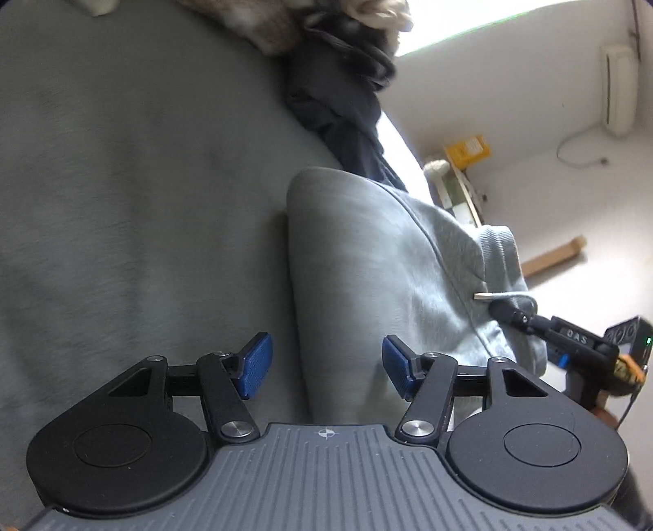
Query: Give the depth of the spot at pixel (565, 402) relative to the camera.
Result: 5.6 cm
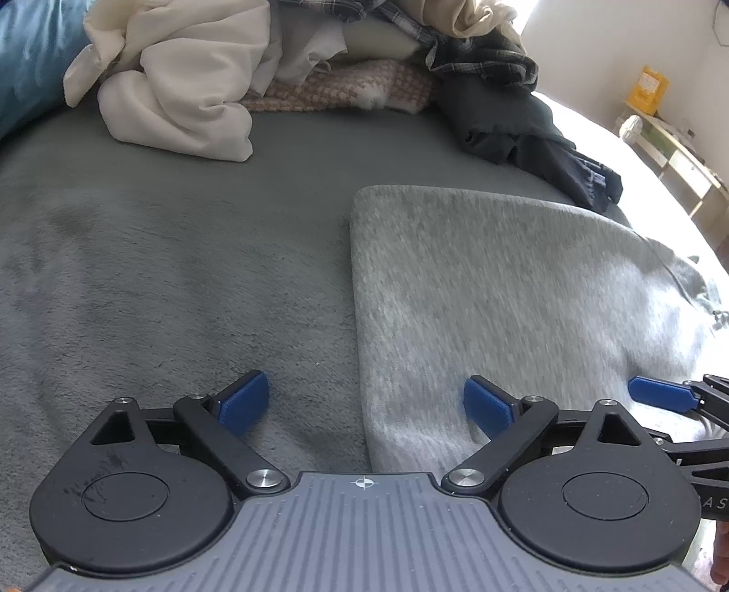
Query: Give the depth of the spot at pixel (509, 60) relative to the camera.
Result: 29.5 cm
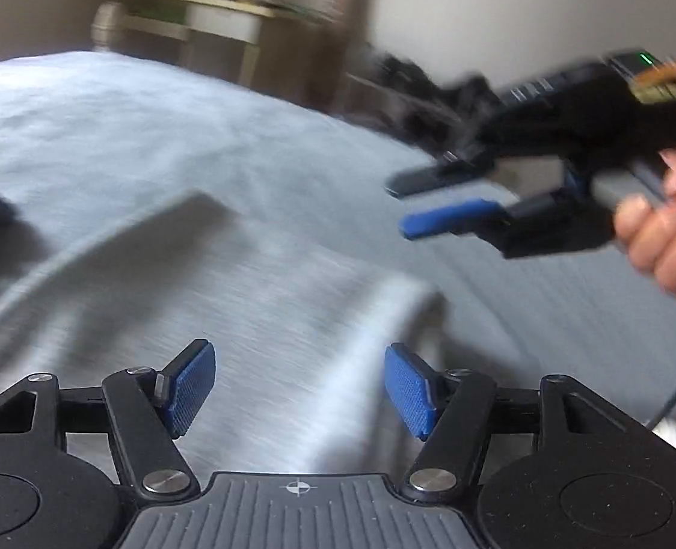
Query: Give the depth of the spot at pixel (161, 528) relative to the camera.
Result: 5.3 cm
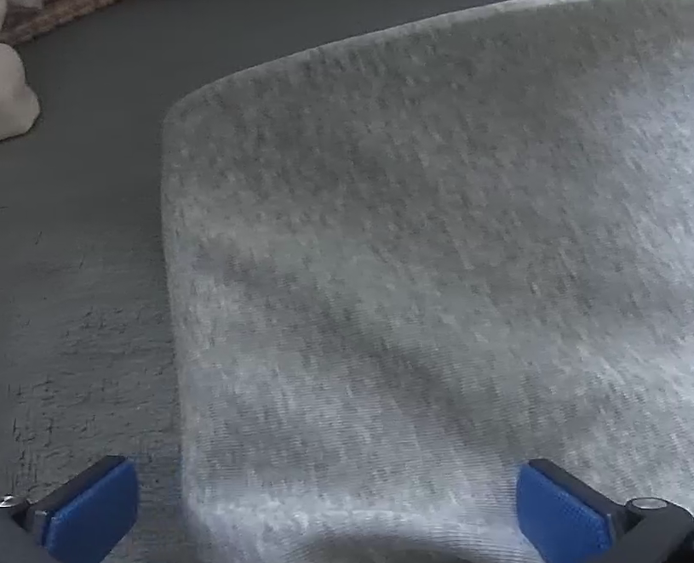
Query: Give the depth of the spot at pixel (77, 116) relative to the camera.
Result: 28.7 cm
